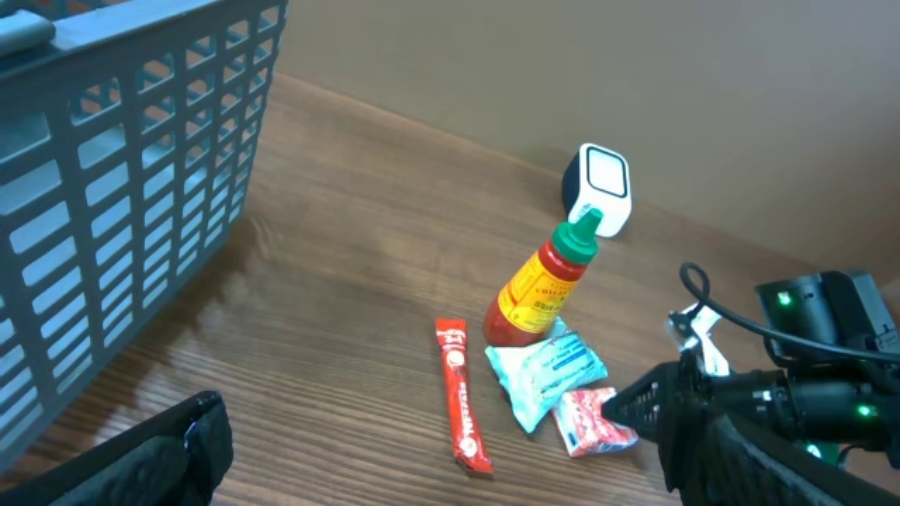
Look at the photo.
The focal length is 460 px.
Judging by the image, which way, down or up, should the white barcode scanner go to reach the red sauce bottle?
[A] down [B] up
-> A
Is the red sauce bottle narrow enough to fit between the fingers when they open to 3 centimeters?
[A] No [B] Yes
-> A
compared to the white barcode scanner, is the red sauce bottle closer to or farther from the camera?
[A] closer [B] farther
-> A
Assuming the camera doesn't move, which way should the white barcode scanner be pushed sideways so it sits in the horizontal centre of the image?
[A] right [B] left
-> B
